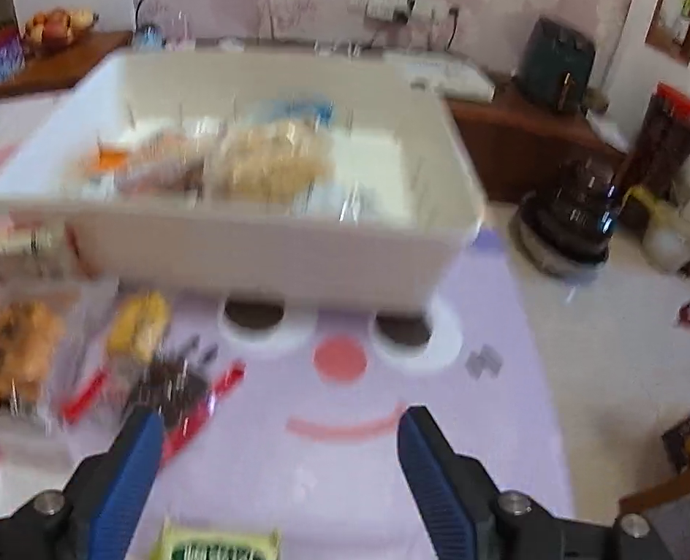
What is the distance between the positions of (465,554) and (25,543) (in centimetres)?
7.8

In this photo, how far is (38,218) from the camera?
0.736ft

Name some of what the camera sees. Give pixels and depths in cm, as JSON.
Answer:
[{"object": "white bin", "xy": [278, 262], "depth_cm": 25.8}]

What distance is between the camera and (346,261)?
10.11 inches

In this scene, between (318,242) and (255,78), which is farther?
(255,78)

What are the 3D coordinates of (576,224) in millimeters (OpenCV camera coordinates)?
(703, -169, 1214)

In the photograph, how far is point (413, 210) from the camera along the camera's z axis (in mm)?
375

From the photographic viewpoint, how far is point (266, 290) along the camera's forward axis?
11.11 inches

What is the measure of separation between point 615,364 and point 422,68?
1.061 metres

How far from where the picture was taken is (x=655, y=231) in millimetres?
1430

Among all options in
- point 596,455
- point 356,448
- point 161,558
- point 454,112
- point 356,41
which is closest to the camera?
point 161,558

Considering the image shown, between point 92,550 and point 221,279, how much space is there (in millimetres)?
224

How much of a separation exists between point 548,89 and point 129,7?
140.4 centimetres

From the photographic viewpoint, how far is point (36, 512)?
2.34 inches

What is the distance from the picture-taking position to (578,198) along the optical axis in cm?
118.8

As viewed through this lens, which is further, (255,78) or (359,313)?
(255,78)

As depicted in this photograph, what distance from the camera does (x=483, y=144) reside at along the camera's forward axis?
1317mm

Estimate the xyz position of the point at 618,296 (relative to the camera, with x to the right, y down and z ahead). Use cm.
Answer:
(94.7, 4.5, 133.3)
